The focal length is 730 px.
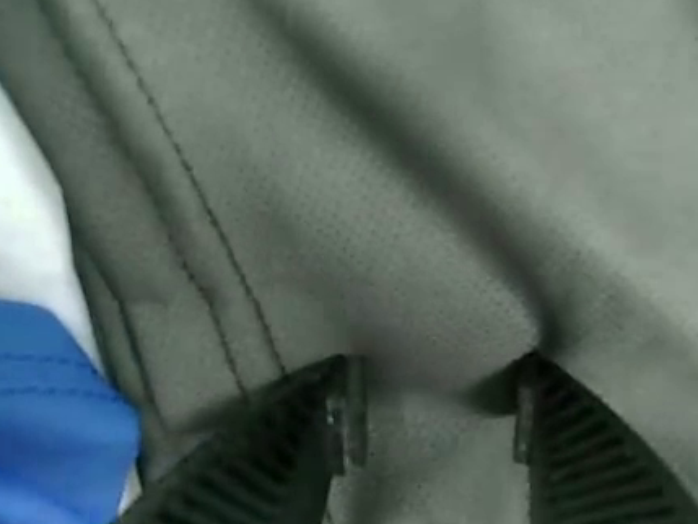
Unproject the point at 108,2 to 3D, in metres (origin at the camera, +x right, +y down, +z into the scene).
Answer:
(-0.033, -0.036, 0.105)

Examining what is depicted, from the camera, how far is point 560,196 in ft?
0.38

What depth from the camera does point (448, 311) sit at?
0.12 meters

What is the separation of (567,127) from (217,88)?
0.178 ft

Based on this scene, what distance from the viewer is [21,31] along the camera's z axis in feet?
0.35

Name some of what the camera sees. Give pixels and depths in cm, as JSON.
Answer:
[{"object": "puckered shirt", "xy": [532, 129], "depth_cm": 11.4}]

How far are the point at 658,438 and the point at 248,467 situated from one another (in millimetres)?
82

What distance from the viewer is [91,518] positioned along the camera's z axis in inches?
4.92

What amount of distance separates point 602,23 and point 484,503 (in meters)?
0.09

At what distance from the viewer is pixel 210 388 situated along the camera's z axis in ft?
0.42

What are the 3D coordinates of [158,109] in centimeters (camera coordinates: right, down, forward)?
(-2.8, -2.2, 11.0)

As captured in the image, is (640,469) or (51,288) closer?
(640,469)

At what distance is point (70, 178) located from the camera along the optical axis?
11.6cm

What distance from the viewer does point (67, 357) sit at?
118 millimetres

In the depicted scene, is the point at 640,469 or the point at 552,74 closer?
the point at 640,469

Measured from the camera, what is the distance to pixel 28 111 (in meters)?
0.11

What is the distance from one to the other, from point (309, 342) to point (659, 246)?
2.44 inches
